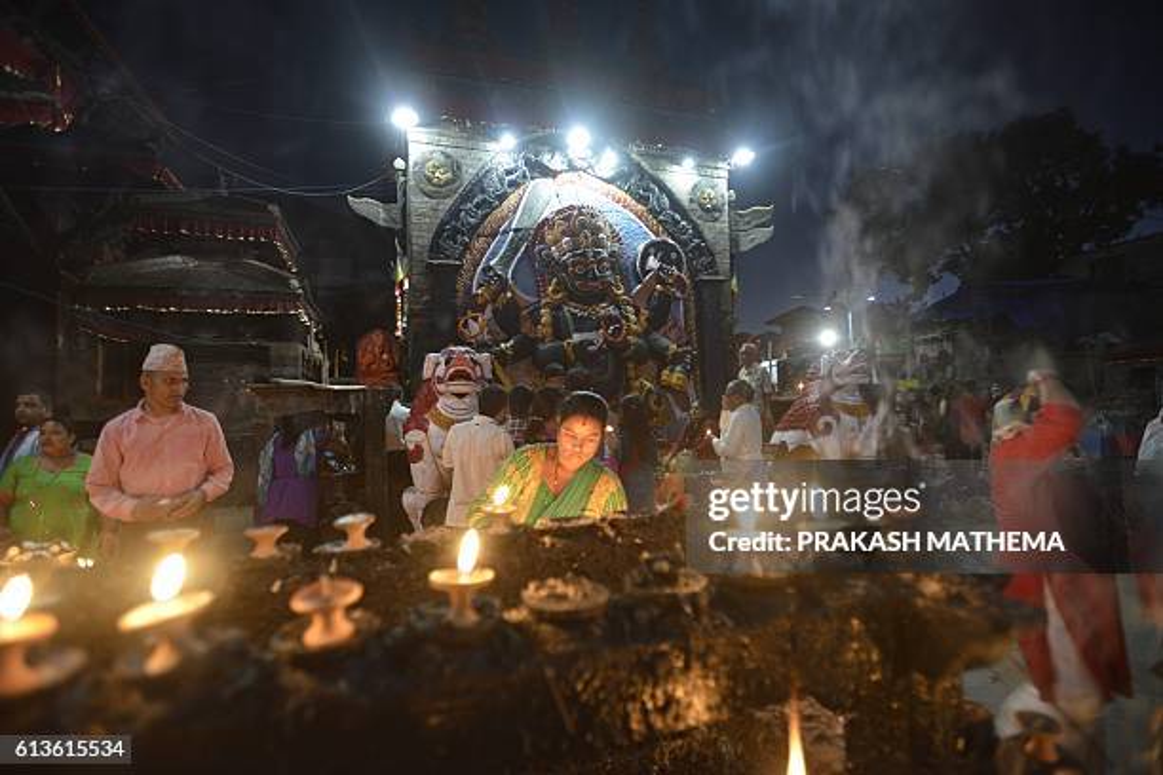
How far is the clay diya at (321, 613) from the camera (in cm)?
135.7
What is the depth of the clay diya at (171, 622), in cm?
134.0
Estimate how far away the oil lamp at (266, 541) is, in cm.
199.0
